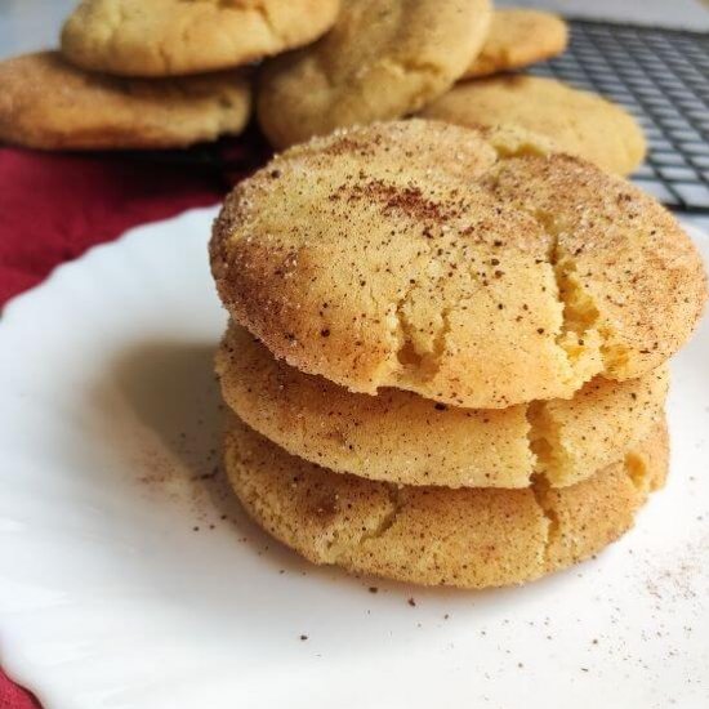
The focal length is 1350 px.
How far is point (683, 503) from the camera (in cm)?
25.5
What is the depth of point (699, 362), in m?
0.288
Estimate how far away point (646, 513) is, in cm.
25.3
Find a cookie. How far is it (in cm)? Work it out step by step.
Position in the image: (433, 428)
Edges: (228, 405), (646, 436)
Size in pixels = √((646 - 228)² + (436 - 405)²) = 419 px
True size ≈ 7.0 cm
Distance = focal length × true size / size in pixels = 1350 × 7.0 / 419 = 22.6 cm
